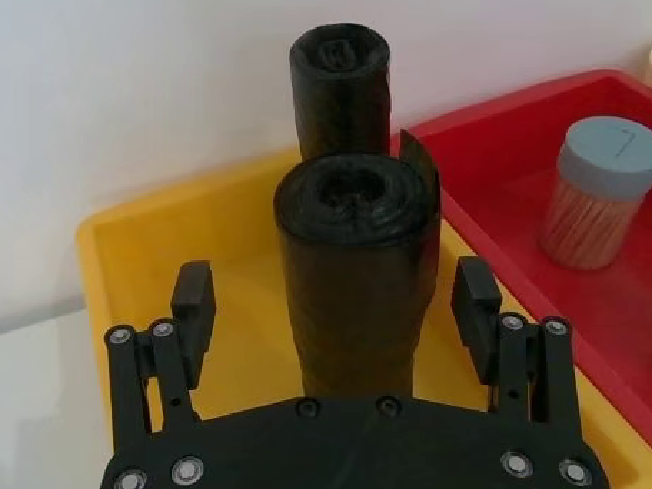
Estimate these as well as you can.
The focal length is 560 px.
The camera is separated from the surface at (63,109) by 25.8 centimeters.
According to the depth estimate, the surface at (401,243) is 15.1 centimeters from the camera.
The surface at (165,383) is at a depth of 13.9 centimeters.
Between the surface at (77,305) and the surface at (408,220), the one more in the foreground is the surface at (408,220).
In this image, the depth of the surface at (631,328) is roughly 32.5 centimeters.
